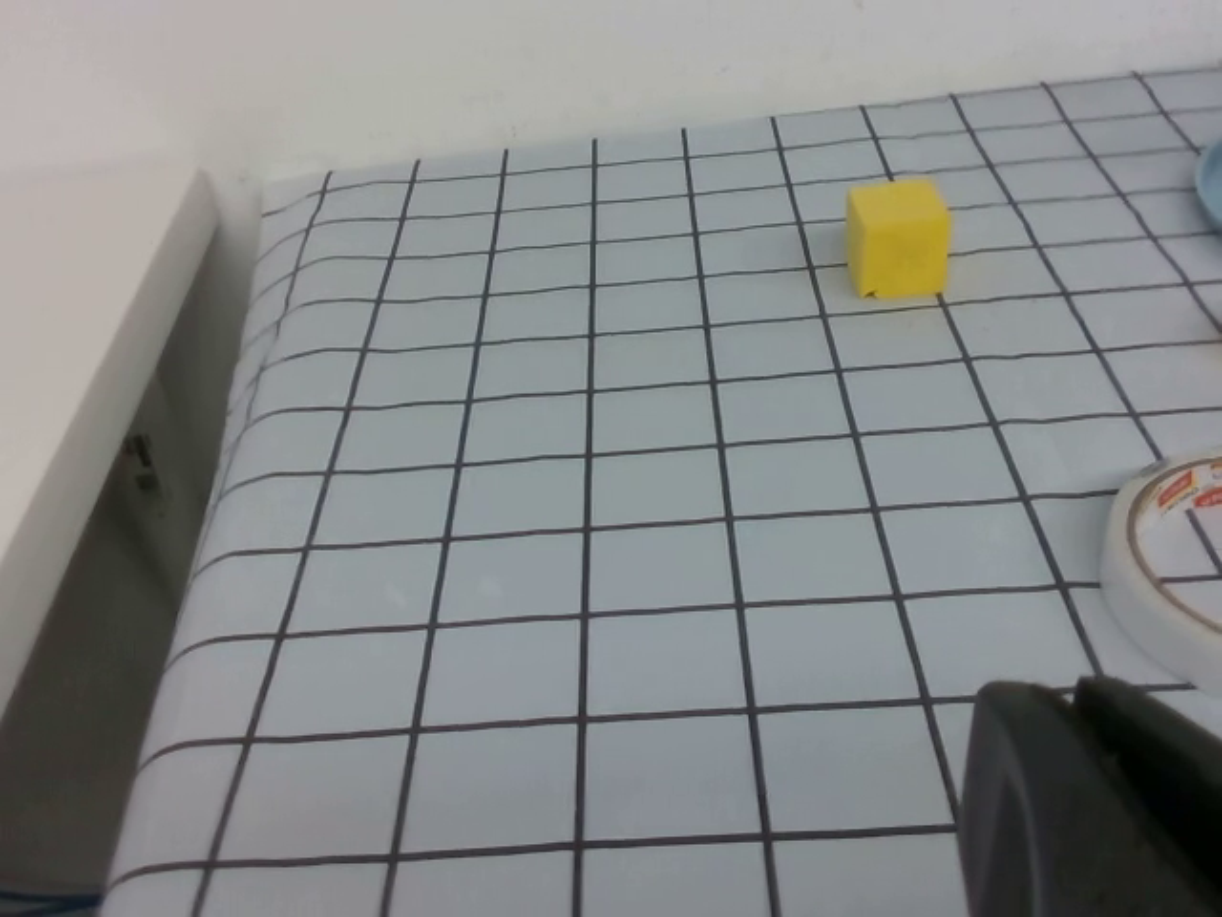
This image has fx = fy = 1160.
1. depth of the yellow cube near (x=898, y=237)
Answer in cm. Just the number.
48.1
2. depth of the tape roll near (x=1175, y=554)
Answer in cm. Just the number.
36.8
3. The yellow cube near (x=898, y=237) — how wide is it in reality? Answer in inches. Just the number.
1.7
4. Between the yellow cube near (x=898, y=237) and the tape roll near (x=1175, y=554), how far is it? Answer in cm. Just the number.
17.7
